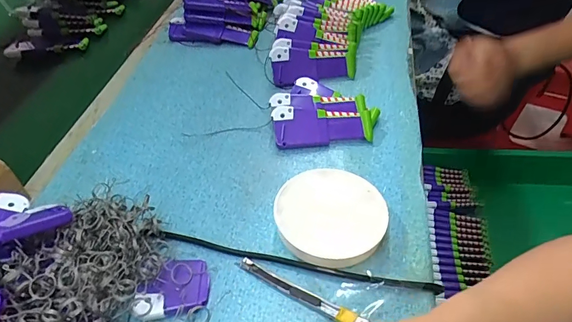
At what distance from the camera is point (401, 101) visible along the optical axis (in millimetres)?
542

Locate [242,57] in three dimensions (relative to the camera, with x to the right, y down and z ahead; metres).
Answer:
(-0.066, -0.159, 0.617)

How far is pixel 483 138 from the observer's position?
0.865 m

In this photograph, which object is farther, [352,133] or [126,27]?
[126,27]

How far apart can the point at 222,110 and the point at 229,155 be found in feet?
0.287

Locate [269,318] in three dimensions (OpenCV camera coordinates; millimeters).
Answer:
(-14, 136, 344)

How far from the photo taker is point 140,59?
0.617m

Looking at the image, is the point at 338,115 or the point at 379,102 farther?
the point at 379,102

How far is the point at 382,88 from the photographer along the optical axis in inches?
22.35

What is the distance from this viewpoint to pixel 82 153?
1.571 feet

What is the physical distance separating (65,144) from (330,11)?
0.433 m

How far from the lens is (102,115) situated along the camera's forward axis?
0.526m

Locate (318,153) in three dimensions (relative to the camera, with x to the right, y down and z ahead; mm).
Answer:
(38, -9, 477)

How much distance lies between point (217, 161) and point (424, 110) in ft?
1.546

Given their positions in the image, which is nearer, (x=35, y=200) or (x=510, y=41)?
(x=35, y=200)

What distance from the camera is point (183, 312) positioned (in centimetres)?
34.2

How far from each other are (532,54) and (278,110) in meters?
0.395

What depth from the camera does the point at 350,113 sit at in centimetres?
49.2

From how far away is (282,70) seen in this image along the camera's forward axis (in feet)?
1.830

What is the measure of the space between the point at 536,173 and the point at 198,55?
27.00 inches

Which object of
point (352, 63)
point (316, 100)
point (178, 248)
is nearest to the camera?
point (178, 248)

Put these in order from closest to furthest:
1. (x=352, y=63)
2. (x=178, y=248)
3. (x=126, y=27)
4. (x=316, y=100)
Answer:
(x=178, y=248), (x=316, y=100), (x=352, y=63), (x=126, y=27)

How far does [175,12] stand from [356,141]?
1.324 ft
